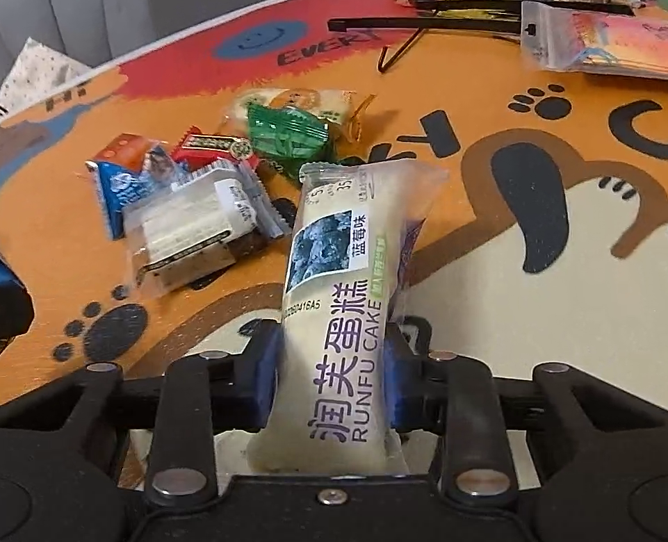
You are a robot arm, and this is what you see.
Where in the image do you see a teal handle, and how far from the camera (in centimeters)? Teal handle not found.
farther from camera: the surface at column 632, row 375 than the surface at column 167, row 233? No.
Find a white Runfu cake pack and give the pixel. column 345, row 299
camera to the surface at column 470, row 234 distance pls
Use centimeters. 23.3 cm.
